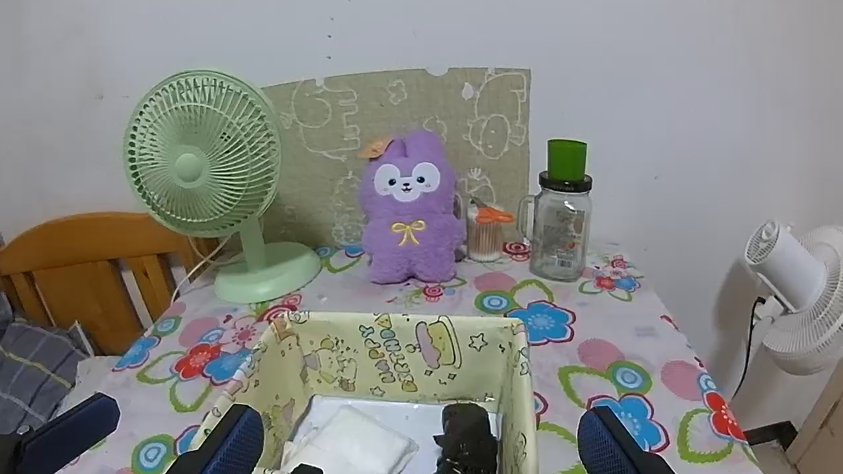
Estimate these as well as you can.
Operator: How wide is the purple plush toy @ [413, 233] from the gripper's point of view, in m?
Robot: 0.124 m
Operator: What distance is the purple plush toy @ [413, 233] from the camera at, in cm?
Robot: 52.8 cm
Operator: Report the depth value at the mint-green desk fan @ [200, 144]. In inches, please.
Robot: 15.2 in
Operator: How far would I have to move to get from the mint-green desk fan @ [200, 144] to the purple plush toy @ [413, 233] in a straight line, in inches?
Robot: 11.5 in
